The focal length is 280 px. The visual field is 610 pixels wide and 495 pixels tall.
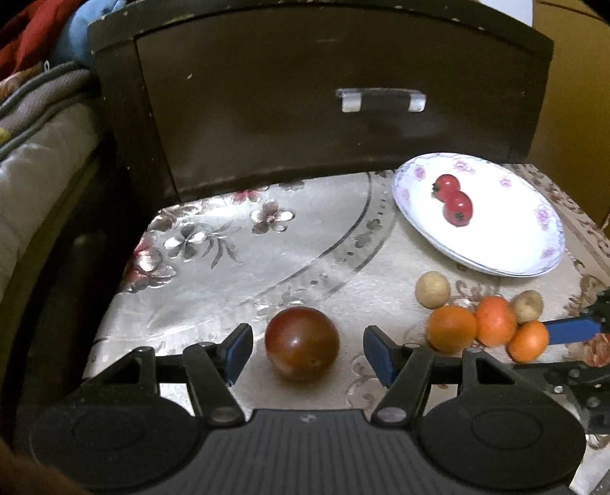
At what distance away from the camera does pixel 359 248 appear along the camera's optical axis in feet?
0.773

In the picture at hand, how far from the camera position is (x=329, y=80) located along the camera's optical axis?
229 mm

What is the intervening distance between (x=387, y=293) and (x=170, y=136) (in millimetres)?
246

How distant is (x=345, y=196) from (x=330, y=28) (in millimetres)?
170

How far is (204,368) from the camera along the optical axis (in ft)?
0.285

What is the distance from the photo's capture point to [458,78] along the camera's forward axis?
0.765 feet

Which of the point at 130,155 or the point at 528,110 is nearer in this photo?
the point at 130,155

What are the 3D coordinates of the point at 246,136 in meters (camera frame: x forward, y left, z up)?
(0.257, 0.060, 0.127)

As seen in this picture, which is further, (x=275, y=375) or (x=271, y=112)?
(x=271, y=112)

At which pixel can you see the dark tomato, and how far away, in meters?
(301,344), 0.140 meters

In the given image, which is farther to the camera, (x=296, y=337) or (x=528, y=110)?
(x=528, y=110)

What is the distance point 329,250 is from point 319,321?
3.81 inches

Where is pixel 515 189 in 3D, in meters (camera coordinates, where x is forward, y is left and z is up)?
(0.250, -0.235, 0.085)

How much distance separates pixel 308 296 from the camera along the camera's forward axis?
20.5 cm

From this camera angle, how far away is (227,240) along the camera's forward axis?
24.7cm

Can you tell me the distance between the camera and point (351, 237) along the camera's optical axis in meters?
0.244

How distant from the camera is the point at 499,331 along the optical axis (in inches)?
5.81

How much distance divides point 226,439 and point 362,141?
29.8cm
